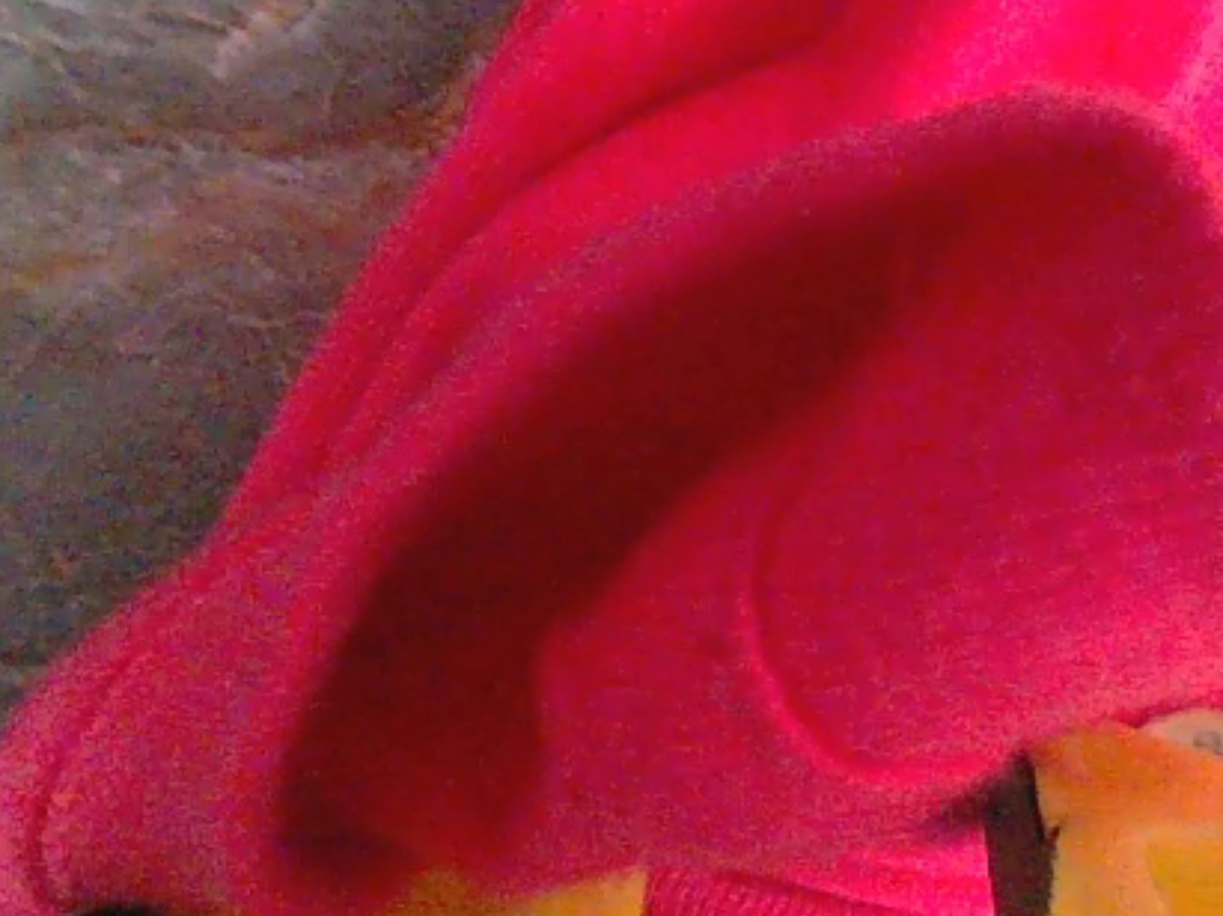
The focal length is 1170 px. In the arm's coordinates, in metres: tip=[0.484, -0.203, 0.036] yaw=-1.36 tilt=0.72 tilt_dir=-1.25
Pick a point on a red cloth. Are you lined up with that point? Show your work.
Red cloth: pixel (1057, 46)
Spot straight below the gripper: (650, 645)
Offset right in the picture ~ 0.029 m
Offset up in the picture ~ 0.053 m
Picture right, in the arm's axes = (cos(yaw), sin(yaw)) = (cos(-1.36), sin(-1.36)) = (0.209, -0.978)
Picture up, in the arm's axes = (-sin(yaw), cos(yaw)) = (0.978, 0.209)
Move = offset right * picture right + offset up * picture up = 0.029 * (0.209, -0.978) + 0.053 * (0.978, 0.209) = (0.058, -0.017) m
New position = tip + move = (0.484, -0.203) + (0.058, -0.017) = (0.542, -0.220) m
Distance to move = sqrt(0.058**2 + (-0.017)**2) = 0.060 m
Lined up (within 0.02 m)? 0.060 >= 0.02, so no
